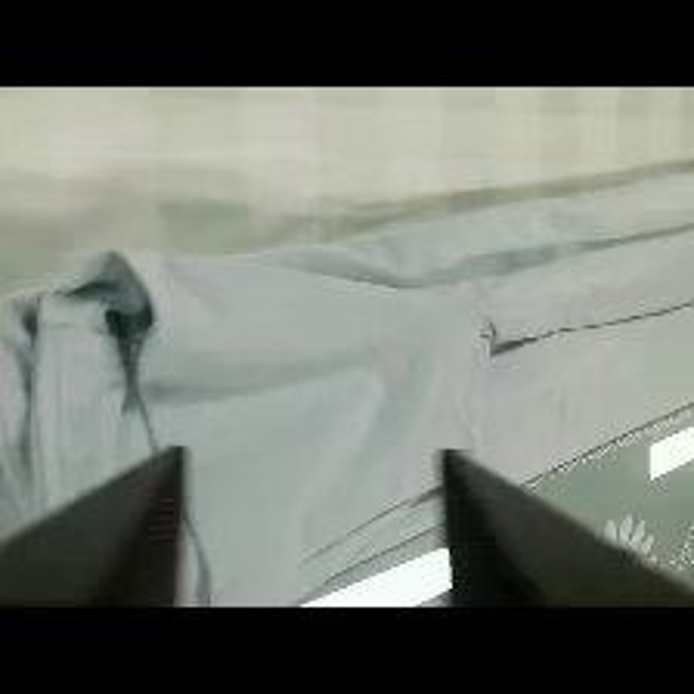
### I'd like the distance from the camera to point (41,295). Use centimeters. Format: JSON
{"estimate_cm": 26.1}

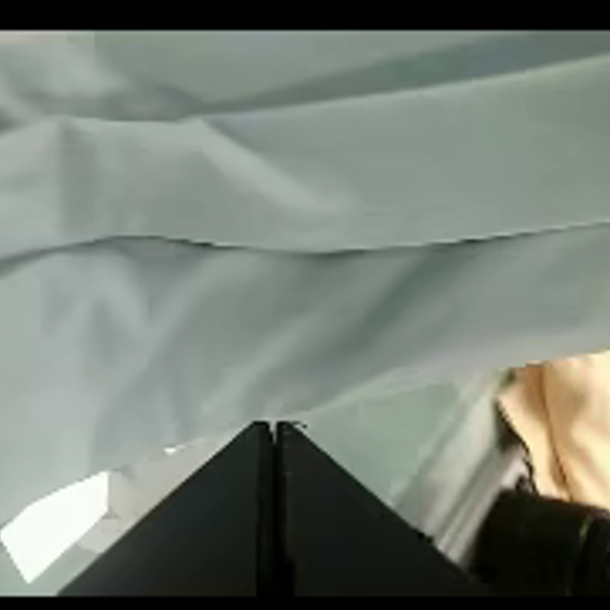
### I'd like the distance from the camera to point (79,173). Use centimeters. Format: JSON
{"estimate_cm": 30.9}

